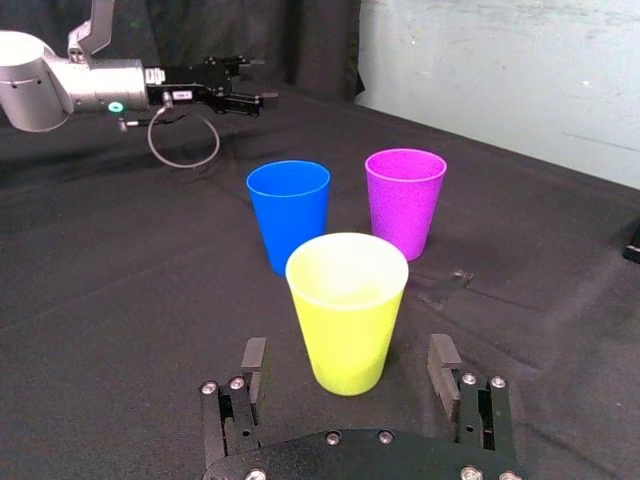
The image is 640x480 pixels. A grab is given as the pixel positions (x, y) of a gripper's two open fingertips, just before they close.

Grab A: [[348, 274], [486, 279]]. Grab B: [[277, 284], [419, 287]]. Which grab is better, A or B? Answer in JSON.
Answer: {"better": "B", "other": "finger_hits_object"}

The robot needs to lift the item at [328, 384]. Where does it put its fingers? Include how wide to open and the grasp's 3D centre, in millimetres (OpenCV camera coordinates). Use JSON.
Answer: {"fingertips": [[272, 307], [422, 308]], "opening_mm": 83, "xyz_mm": [13, 35, 220]}

